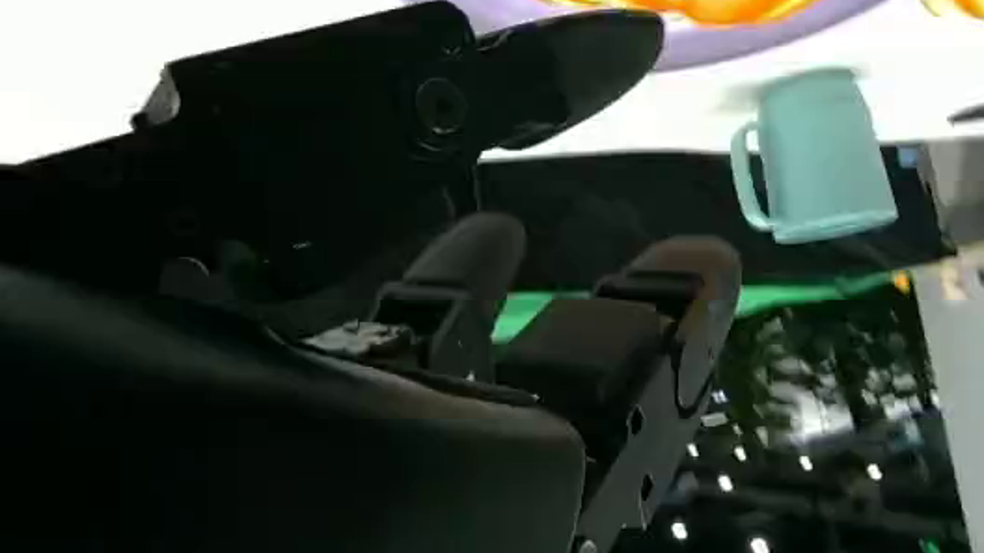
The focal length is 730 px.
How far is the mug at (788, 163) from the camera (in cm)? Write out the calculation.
Physical size ≈ 9.3 cm
Opposite edges: (733, 177), (876, 141)
Size in pixels = √((876 - 733)² + (177 - 141)²) = 147 px
Distance = focal length · physical size / size in pixels = 730 · 9.3 / 147 = 46.2 cm
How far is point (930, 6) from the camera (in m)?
0.335
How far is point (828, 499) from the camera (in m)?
4.617
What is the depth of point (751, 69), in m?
0.439
